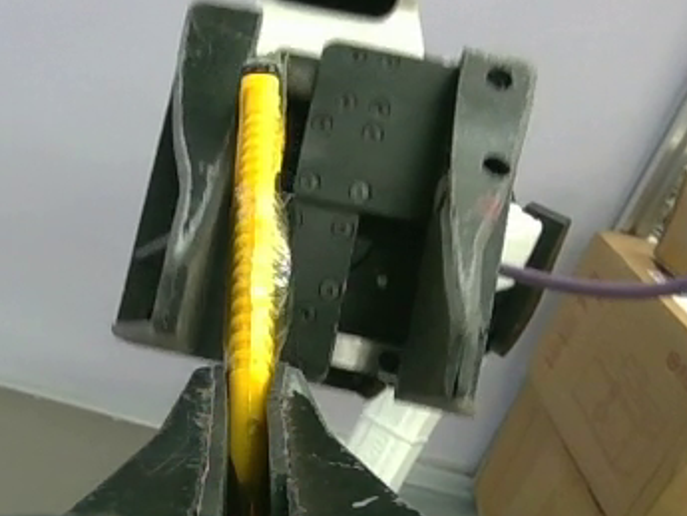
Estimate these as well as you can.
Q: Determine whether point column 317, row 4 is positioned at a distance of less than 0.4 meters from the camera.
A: Yes.
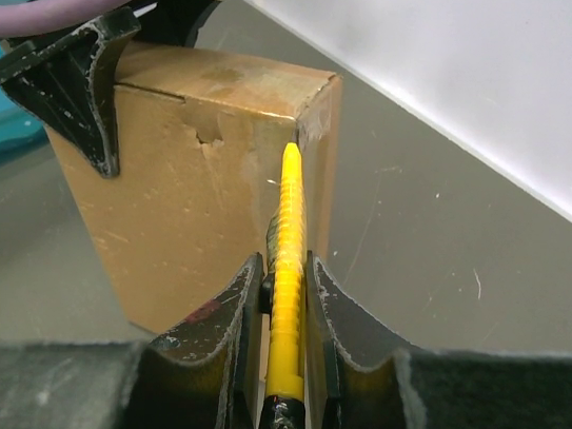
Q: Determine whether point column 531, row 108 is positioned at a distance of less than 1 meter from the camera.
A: Yes.
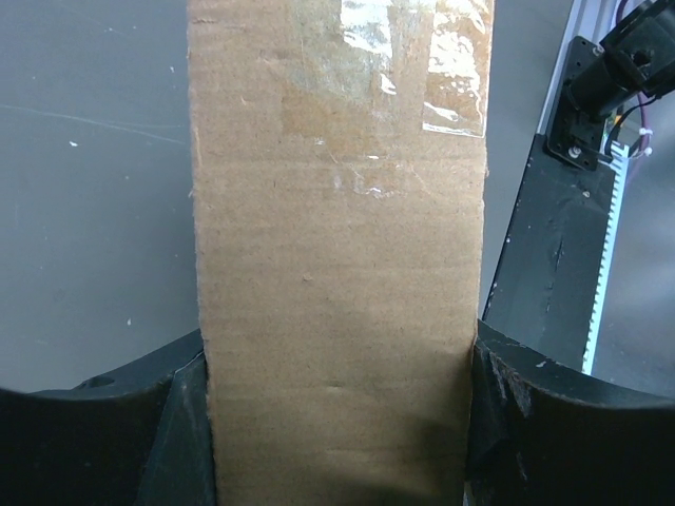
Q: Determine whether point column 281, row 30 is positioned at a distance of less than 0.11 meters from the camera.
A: Yes.
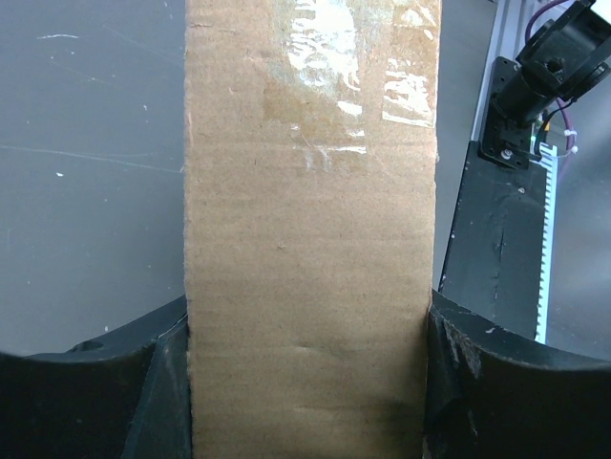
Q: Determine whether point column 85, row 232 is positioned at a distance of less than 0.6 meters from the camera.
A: Yes.
